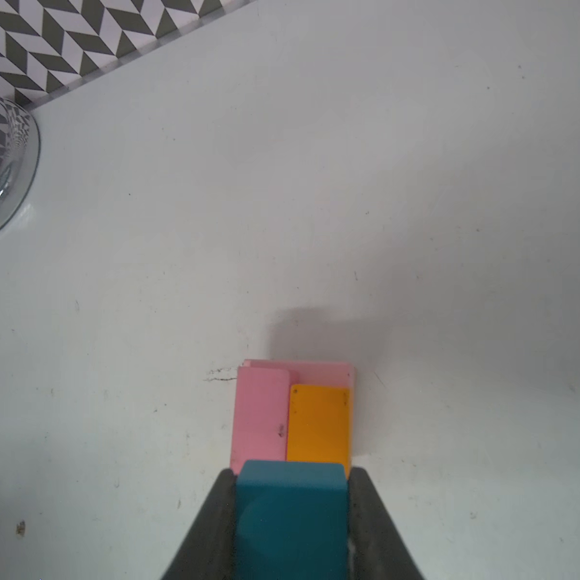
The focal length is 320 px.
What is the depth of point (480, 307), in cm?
16.9
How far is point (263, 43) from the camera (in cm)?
25.3
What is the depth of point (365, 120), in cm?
21.0
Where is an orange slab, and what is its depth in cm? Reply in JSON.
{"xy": [318, 422], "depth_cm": 14.6}
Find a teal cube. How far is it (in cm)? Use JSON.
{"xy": [290, 517], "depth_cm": 8.3}
